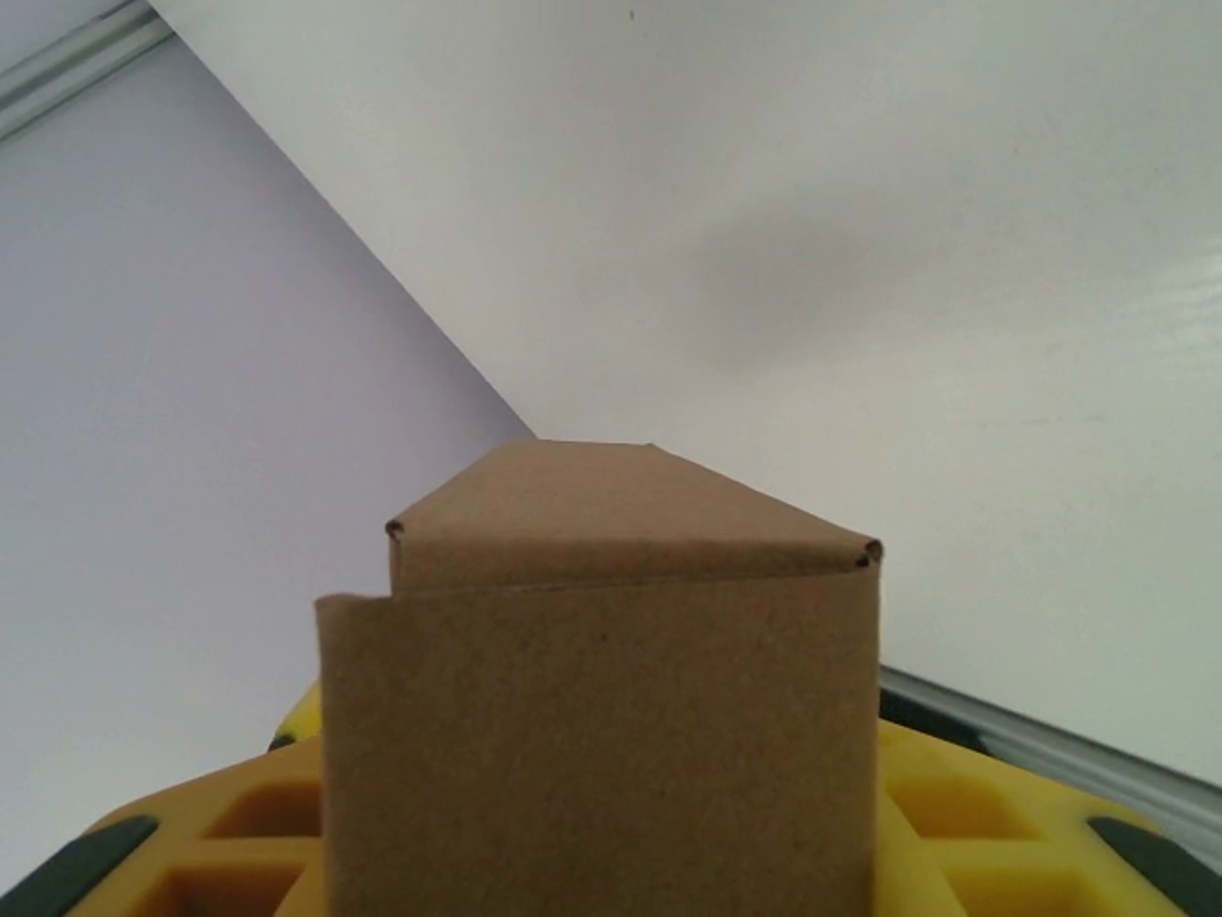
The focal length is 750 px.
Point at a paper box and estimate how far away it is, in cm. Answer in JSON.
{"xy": [604, 707], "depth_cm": 5.3}
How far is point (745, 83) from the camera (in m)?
0.219
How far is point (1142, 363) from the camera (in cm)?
19.0
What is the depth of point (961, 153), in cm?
18.5
